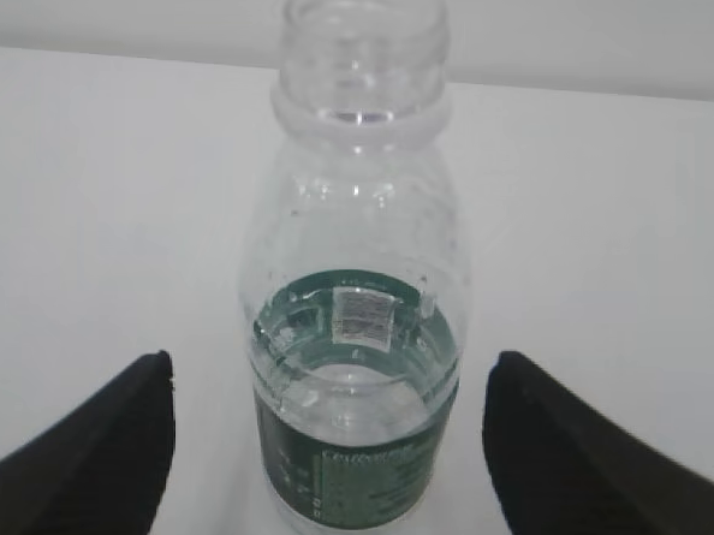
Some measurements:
**Determine the left-right offset of the bottle @ <341, 256> from the fingertips. (Unit: inches)**
right by 0.4 inches

**The bottle @ <341, 256> — how far ahead of the fingertips along the approach axis, in inches?**
6.7 inches

